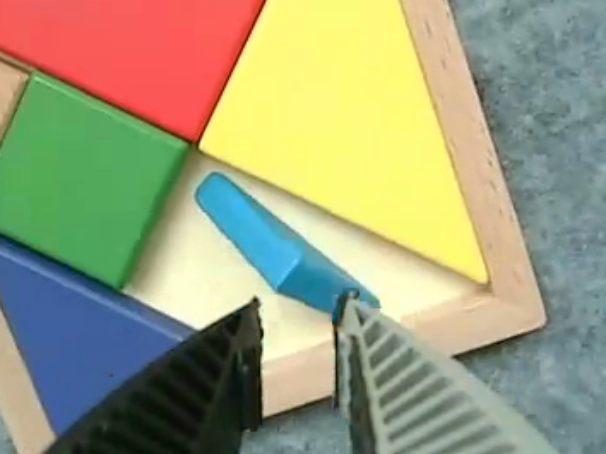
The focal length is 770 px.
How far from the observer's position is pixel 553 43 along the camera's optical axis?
0.540 ft

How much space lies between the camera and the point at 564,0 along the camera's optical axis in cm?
16.3

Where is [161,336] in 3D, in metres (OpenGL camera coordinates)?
(-0.031, -0.024, -0.168)

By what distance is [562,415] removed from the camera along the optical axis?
0.587 feet

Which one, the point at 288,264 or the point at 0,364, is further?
the point at 0,364

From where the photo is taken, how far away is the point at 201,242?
0.170 metres

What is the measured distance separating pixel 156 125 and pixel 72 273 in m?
0.037

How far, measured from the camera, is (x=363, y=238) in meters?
0.168

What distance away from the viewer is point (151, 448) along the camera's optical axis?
9.6 cm

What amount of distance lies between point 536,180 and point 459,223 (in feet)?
0.072

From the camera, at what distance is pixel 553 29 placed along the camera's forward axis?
0.538 ft

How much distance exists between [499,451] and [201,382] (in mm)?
42

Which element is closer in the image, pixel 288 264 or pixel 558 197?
pixel 288 264

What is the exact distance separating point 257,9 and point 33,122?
52mm

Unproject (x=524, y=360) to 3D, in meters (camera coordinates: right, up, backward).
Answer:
(0.051, -0.030, -0.177)

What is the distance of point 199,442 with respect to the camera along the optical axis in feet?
0.321

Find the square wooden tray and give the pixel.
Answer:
(437, 59)
